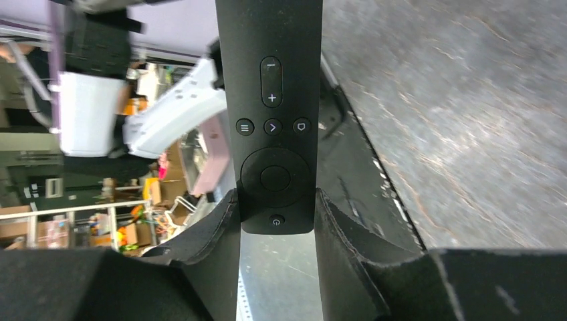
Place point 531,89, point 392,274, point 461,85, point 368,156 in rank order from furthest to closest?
1. point 368,156
2. point 461,85
3. point 531,89
4. point 392,274

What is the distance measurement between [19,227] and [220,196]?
10.142 ft

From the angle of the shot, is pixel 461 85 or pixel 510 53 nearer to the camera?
pixel 510 53

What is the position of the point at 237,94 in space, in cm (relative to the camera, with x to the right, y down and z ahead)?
(-1.8, -2.7, 11.8)

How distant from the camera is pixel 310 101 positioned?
11.9 cm

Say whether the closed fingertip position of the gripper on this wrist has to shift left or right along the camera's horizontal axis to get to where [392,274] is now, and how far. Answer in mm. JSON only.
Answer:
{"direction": "right", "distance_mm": 19}

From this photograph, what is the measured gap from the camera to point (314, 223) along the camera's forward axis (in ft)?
0.440

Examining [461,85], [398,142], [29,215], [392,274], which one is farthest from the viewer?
[29,215]

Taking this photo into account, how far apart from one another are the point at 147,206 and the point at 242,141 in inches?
140.00

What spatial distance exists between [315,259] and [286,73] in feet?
1.272

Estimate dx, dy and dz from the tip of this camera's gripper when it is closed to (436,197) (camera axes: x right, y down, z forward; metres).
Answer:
(0.157, 0.020, 0.142)

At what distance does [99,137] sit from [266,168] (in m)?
0.336

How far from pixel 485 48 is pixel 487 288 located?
11.48 inches

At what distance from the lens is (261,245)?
59.1cm

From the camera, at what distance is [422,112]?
0.300 m

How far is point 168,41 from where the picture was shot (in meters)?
0.676

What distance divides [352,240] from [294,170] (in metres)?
0.056

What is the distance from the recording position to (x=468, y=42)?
26.1 cm

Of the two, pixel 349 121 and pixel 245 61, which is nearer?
pixel 245 61

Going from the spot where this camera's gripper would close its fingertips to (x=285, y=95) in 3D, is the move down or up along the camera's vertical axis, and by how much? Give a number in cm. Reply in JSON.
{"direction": "up", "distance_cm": 4.4}

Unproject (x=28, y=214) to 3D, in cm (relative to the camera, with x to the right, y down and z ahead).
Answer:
(-251.7, 53.0, 283.9)

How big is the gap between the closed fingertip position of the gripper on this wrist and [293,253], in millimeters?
376

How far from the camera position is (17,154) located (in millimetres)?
4160

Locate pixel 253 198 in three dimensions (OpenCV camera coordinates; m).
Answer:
(-0.014, 0.018, 0.139)

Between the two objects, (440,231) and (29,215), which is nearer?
(440,231)

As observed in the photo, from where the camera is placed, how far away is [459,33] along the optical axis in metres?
0.267

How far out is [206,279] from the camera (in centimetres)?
6.6
